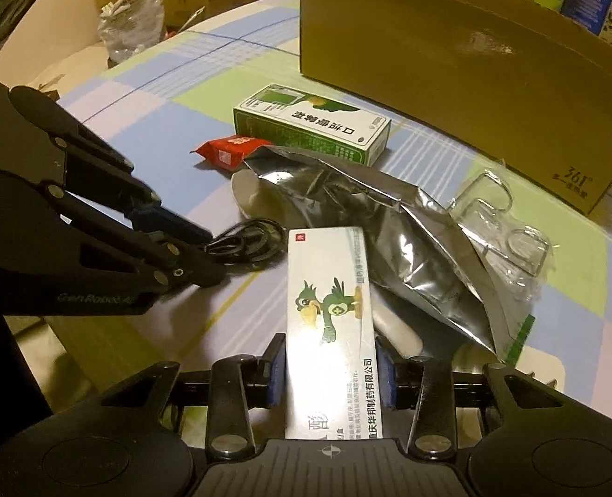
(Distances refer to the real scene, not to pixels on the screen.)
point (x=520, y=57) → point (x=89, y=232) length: 286 mm
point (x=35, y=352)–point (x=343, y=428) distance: 568 mm
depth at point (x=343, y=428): 109 mm
